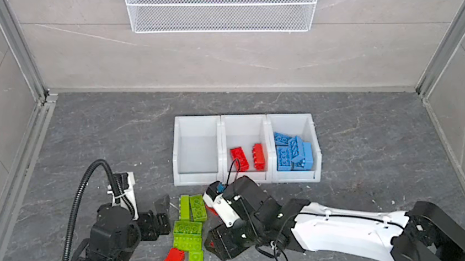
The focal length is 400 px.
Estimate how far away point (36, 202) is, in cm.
99.1
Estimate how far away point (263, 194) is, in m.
0.716
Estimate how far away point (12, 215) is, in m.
0.995
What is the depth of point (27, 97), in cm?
122.0
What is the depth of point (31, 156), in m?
1.107
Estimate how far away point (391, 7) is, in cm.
105.6
